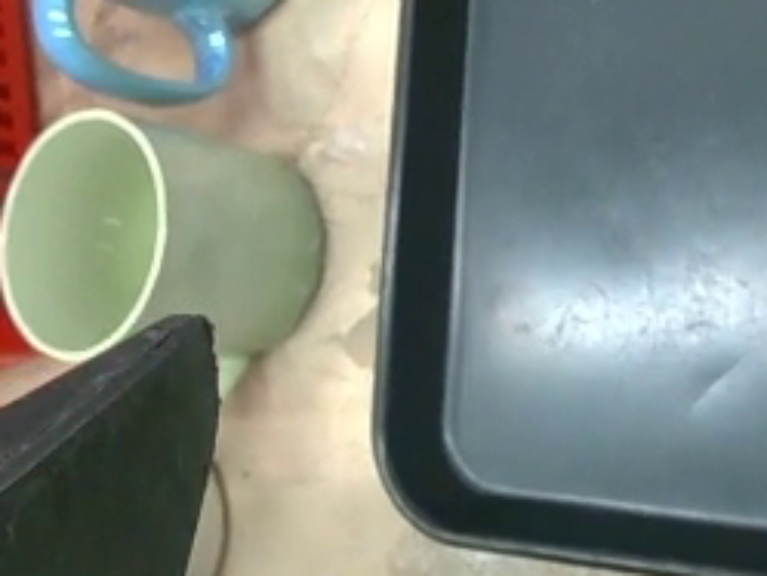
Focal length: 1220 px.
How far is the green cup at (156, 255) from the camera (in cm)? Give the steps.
True size ~ 11.5 cm
Opposite edges: (5, 213), (311, 298)
Apparent size = sqrt((311 - 5)**2 + (298 - 213)**2) = 318 px
Distance from the camera = focal length * true size / apparent size = 1220 * 11.5 / 318 = 44.1 cm
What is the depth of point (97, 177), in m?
0.46
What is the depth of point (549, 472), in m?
0.41
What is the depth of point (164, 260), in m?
0.40
